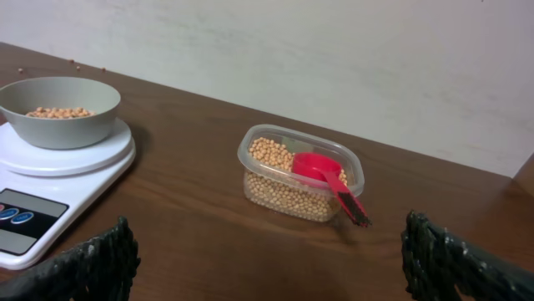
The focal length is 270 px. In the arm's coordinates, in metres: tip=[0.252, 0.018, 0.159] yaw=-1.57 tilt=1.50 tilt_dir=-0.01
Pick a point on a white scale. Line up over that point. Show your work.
White scale: at (54, 181)
Spot straight below the gripper: below the image
Gap right in the image ~ -0.203 m
Gap up in the image ~ 0.167 m
Image right, in the arm's axes = (cos(yaw), sin(yaw)) = (cos(-1.57), sin(-1.57)) = (0.001, -1.000)
Image up, in the arm's axes = (-sin(yaw), cos(yaw)) = (1.000, 0.001)
Move = gap right * image right + gap up * image up = -0.203 * (0.001, -1.000) + 0.167 * (1.000, 0.001) = (0.167, 0.203) m
New position = tip + move = (0.252, 0.018) + (0.167, 0.203) = (0.419, 0.221) m
Length of the move = sqrt(0.167**2 + 0.203**2) = 0.263 m
Lined up already (within 0.02 m)? 0.263 >= 0.02, so no
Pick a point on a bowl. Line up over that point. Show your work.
Bowl: at (47, 92)
Spot straight below the gripper: below the image
Gap right in the image ~ -0.271 m
Gap up in the image ~ 0.267 m
Image right, in the arm's axes = (cos(yaw), sin(yaw)) = (cos(-1.57), sin(-1.57)) = (0.001, -1.000)
Image up, in the arm's axes = (-sin(yaw), cos(yaw)) = (1.000, 0.001)
Move = gap right * image right + gap up * image up = -0.271 * (0.001, -1.000) + 0.267 * (1.000, 0.001) = (0.267, 0.271) m
New position = tip + move = (0.252, 0.018) + (0.267, 0.271) = (0.519, 0.289) m
Length of the move = sqrt(0.267**2 + 0.271**2) = 0.380 m
Lined up already (within 0.02 m)? 0.380 >= 0.02, so no
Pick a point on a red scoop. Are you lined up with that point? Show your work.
Red scoop: at (314, 165)
Spot straight below the gripper: below the image
Gap right in the image ~ 0.083 m
Gap up in the image ~ 0.232 m
Image right, in the arm's axes = (cos(yaw), sin(yaw)) = (cos(-1.57), sin(-1.57)) = (0.001, -1.000)
Image up, in the arm's axes = (-sin(yaw), cos(yaw)) = (1.000, 0.001)
Move = gap right * image right + gap up * image up = 0.083 * (0.001, -1.000) + 0.232 * (1.000, 0.001) = (0.232, -0.083) m
New position = tip + move = (0.252, 0.018) + (0.232, -0.083) = (0.484, -0.065) m
Length of the move = sqrt(0.232**2 + (-0.083)**2) = 0.246 m
Lined up (within 0.02 m)? 0.246 >= 0.02, so no
